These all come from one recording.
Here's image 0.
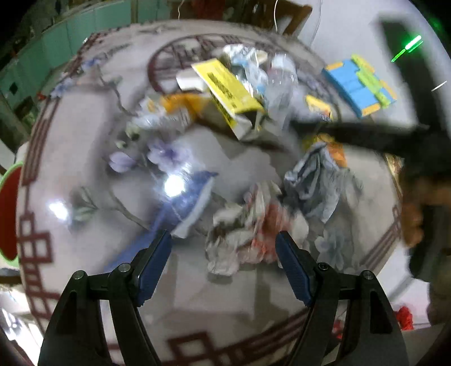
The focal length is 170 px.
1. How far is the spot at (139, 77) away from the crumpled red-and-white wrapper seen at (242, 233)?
~279 mm
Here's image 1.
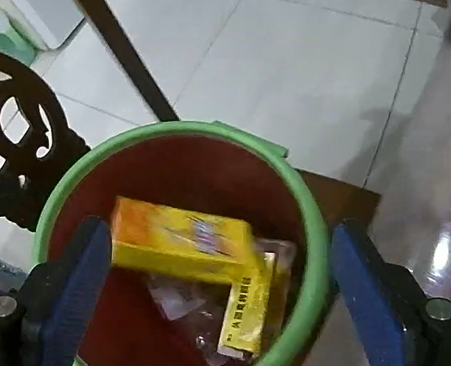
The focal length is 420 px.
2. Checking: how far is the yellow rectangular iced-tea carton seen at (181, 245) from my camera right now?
~382 mm
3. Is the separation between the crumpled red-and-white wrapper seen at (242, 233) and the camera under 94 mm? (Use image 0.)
no
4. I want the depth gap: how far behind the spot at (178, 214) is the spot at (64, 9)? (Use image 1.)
~965 mm
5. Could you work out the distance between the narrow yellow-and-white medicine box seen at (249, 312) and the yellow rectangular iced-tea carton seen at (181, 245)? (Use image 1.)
~104 mm
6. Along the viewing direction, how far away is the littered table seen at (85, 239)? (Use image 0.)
~126 mm
